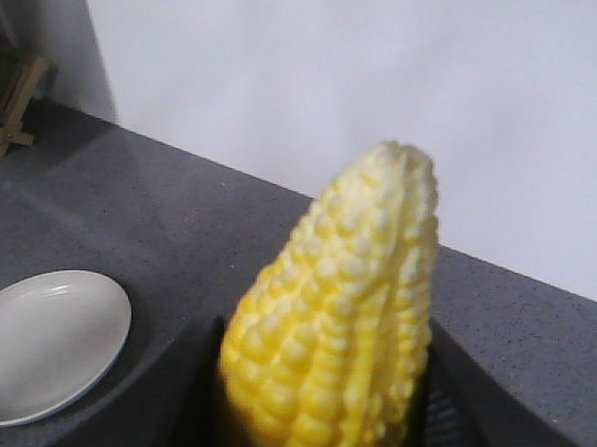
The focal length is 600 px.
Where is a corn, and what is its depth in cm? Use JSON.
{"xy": [323, 356], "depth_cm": 9.4}
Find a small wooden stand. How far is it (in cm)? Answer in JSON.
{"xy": [9, 73], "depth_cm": 105.2}
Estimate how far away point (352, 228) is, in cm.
9.4
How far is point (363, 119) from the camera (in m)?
0.711
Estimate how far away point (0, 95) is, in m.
1.048
